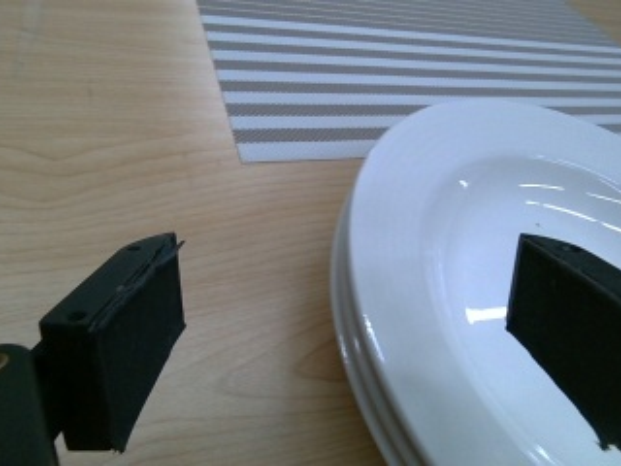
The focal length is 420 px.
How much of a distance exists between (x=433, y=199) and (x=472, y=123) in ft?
0.167

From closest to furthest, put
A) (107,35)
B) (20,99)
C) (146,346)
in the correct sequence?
(146,346), (20,99), (107,35)

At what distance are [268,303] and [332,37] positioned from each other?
0.232m

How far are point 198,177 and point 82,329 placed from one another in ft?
0.484

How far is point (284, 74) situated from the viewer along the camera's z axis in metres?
0.273

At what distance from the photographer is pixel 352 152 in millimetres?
242

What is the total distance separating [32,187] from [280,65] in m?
0.169

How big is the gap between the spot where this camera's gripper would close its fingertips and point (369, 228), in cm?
3.4

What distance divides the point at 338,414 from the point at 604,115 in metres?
0.355

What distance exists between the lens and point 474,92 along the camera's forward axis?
1.062 feet

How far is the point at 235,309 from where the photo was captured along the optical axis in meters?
0.167

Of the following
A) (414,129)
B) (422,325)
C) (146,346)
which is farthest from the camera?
(414,129)

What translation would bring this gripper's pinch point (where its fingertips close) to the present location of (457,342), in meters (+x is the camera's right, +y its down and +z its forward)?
(0.035, 0.025, 0.012)

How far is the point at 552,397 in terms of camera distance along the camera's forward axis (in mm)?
166

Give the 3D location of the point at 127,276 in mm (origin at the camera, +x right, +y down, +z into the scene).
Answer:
(-34, 8, 78)

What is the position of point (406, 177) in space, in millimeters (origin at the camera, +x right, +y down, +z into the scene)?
(37, -22, 164)

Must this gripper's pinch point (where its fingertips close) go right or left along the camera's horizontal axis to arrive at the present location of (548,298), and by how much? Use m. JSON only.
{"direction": "right", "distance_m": 0.040}

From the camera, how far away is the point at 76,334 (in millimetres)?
63

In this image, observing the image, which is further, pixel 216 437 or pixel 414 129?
pixel 414 129

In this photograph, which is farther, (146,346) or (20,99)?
(20,99)

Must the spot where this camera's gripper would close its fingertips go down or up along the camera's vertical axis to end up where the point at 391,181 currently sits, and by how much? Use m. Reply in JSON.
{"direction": "up", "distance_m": 0.027}

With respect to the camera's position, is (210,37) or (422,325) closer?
(422,325)

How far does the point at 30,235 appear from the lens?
16.5 cm

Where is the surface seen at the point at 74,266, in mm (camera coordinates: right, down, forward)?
(-91, 13, 162)

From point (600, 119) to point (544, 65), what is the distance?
0.076 metres

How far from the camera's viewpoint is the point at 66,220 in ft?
0.567

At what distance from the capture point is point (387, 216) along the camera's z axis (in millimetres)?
151
